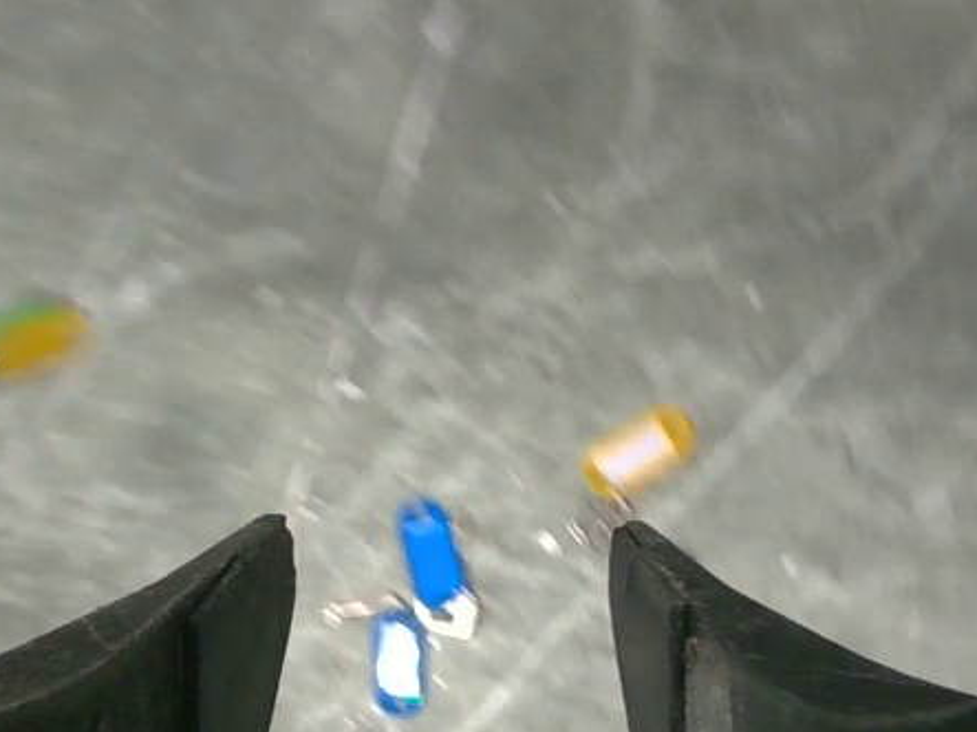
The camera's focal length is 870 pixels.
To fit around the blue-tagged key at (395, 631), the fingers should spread 2.5 centimeters.
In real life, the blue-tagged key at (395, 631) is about 4.9 centimeters long.
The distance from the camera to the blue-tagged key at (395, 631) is 38.3 centimeters.
